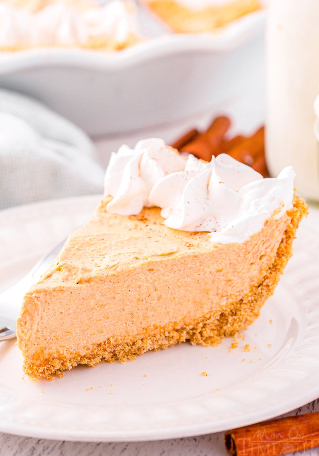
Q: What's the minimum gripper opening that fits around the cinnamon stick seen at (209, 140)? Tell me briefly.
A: It measures about 0.014 metres.
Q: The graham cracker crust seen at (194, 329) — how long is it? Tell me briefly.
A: Probably 0.128 metres.
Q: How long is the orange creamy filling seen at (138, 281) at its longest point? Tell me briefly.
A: I'd guess 0.105 metres.
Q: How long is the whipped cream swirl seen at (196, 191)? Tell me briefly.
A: It comes to about 0.076 metres.
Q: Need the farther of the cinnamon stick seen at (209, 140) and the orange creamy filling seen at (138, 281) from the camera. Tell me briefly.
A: The cinnamon stick is further away.
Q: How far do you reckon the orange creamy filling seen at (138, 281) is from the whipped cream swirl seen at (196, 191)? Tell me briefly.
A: Best guess: 0.048 metres.
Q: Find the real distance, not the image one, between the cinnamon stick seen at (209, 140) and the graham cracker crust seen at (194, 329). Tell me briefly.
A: I get 0.163 metres.
